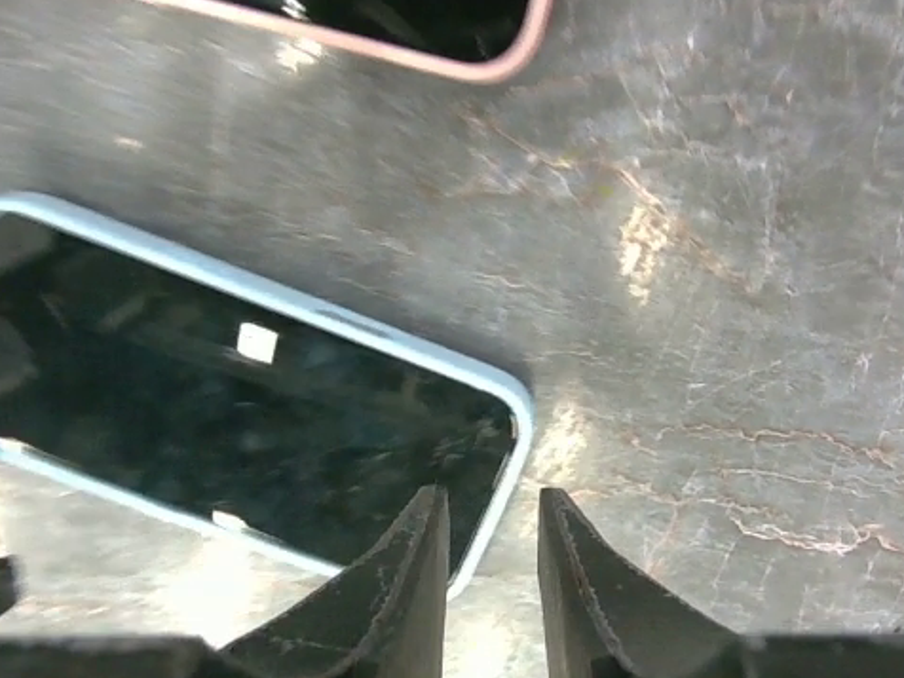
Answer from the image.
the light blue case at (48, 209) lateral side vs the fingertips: left
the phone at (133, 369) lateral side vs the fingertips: left
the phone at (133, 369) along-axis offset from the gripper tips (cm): 5
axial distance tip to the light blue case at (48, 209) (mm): 71
